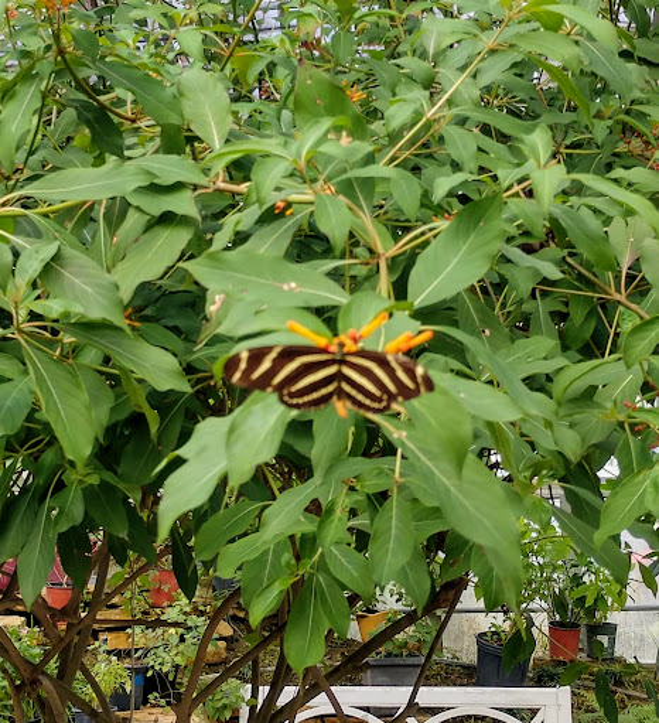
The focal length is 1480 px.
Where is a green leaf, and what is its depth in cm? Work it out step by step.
Pixel: (265, 279)
Edge pixels: (183, 263), (347, 296)
Apparent span = √((347 - 183)² + (296 - 263)²) = 167 px
True span ≈ 7.5 cm
Depth = focal length × true span / apparent span = 1480 × 7.5 / 167 = 66.5 cm
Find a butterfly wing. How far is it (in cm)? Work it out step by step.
Pixel: (287, 374)
Edge pixels: (225, 364), (337, 381)
Apparent span = √((337 - 225)² + (381 - 364)²) = 113 px
True span ≈ 4.4 cm
Depth = focal length × true span / apparent span = 1480 × 4.4 / 113 = 57.6 cm
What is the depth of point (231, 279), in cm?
66.5
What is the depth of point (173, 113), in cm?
84.9
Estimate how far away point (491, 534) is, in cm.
61.2
